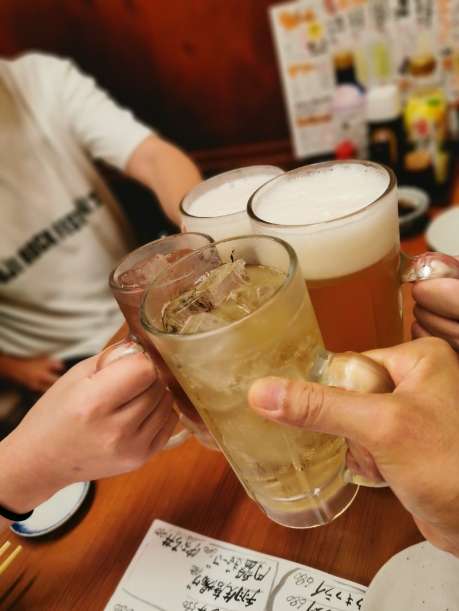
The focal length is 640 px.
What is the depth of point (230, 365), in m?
0.342
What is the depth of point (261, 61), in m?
0.950
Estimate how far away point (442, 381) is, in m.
0.350
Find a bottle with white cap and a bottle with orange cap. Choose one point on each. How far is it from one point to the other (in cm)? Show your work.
Bottle with white cap: at (385, 126), depth ≈ 78.5 cm
Bottle with orange cap: at (427, 126), depth ≈ 77.5 cm
Difference across the image ≈ 4.7 cm
Depth difference = 78.5 - 77.5 = 1.0 cm
Straight-line distance = √(difference across the image² + depth difference²) = √(4.7² + 1.0²) = 4.8 cm
